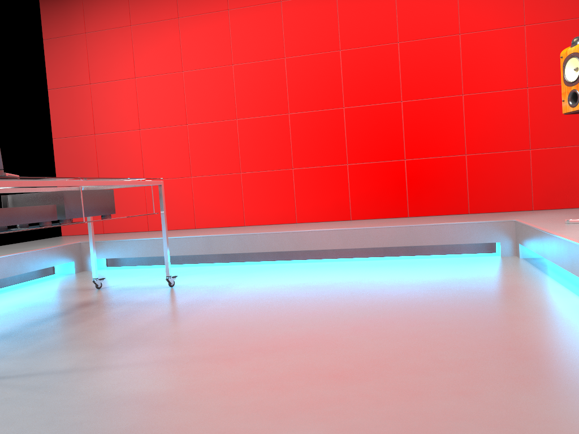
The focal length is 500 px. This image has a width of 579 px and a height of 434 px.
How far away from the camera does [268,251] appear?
384 centimetres

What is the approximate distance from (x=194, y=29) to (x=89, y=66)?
116 centimetres

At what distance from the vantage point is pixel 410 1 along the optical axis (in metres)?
4.23

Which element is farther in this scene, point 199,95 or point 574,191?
point 199,95

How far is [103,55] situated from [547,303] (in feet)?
14.7

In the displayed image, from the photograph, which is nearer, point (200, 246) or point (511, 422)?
point (511, 422)

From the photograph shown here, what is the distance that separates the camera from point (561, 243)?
2.38 m

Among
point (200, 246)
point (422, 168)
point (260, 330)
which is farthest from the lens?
point (422, 168)

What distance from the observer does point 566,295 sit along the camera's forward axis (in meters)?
2.26

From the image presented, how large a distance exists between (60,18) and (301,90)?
8.50 feet

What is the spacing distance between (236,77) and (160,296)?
8.11 ft

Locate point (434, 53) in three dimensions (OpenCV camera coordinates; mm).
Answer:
(1220, -1377, 4218)

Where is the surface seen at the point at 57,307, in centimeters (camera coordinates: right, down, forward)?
(-129, 51, 279)

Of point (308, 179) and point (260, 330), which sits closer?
point (260, 330)

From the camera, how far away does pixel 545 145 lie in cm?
407

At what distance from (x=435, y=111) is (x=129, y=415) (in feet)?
12.0

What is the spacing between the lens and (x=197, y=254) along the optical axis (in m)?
3.98

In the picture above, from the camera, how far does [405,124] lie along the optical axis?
4.31 meters

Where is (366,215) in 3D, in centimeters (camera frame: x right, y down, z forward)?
(68, -2, 444)

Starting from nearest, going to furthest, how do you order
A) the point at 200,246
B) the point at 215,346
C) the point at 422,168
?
1. the point at 215,346
2. the point at 200,246
3. the point at 422,168

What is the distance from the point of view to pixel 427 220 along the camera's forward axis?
3.93m

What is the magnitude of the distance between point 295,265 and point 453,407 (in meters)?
2.49

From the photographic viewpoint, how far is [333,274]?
10.6 feet
